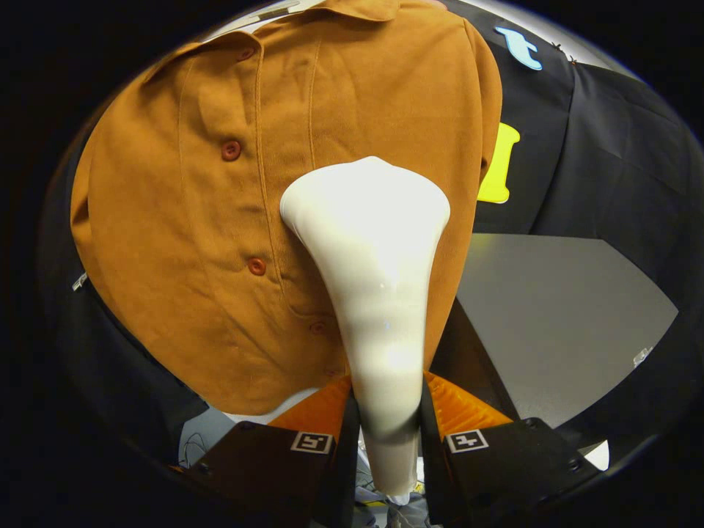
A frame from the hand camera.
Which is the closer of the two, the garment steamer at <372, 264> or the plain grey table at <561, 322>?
The garment steamer.
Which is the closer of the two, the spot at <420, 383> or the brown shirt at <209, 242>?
The spot at <420, 383>.
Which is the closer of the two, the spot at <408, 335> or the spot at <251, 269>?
The spot at <408, 335>.
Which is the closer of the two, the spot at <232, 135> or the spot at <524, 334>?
The spot at <232, 135>.
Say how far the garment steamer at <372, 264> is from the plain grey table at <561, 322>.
Roughly 21.6 cm.
